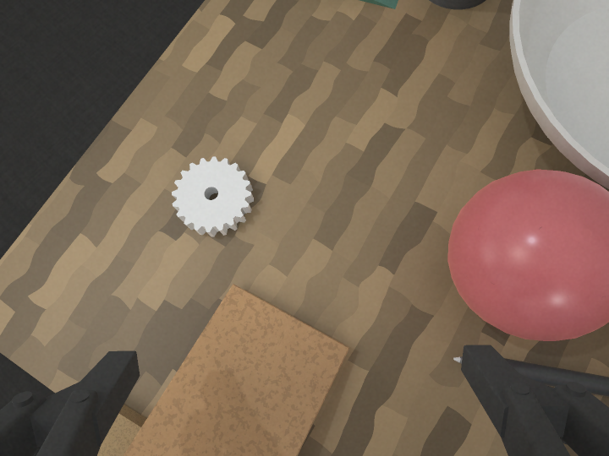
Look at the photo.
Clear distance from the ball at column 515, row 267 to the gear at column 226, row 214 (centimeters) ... 9.2 centimeters
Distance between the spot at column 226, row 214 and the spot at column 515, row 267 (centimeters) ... 12.5 centimeters
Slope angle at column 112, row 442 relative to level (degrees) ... 0°
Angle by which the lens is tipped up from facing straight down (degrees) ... 15°
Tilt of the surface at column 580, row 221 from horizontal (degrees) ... 10°
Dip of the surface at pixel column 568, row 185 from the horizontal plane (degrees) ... 36°
